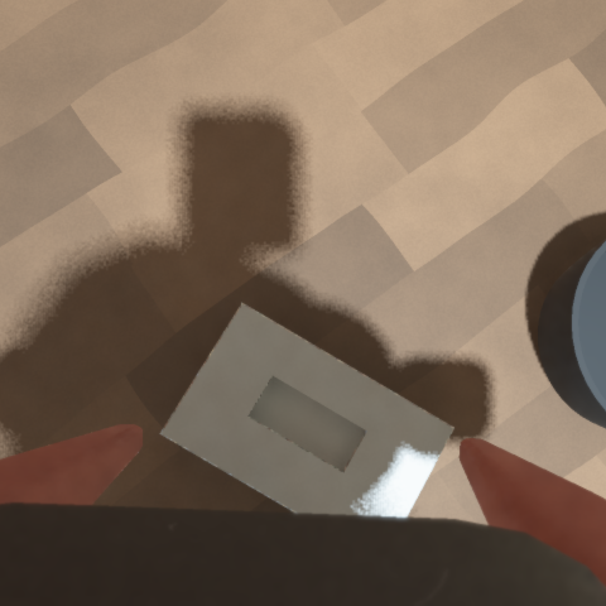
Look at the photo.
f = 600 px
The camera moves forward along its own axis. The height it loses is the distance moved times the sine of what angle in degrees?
82
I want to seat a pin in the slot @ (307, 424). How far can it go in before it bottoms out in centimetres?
0.4
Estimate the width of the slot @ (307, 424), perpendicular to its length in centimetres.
1.4
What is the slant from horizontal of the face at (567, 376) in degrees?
85
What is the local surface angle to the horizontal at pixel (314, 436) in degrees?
0
